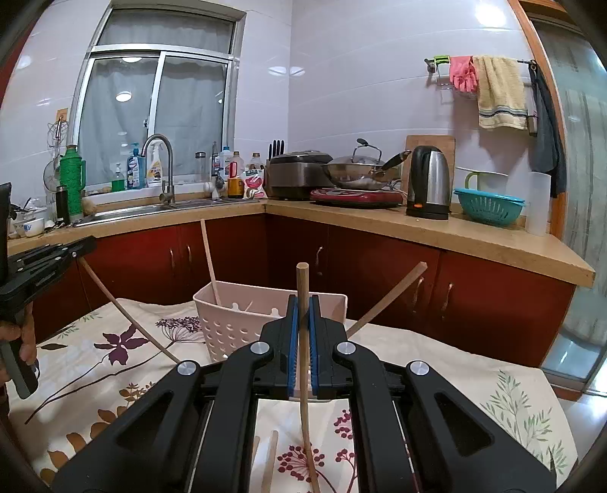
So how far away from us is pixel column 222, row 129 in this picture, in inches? 57.1 in.
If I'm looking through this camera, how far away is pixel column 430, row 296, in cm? That's 51.0 cm.
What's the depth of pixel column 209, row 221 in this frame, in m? Roughly 0.828 m from the viewpoint.
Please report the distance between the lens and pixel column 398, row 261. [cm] Pixel column 398, row 261 sits about 56.7 cm away.
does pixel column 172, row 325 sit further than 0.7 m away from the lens No.
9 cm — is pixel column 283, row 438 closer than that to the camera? No.
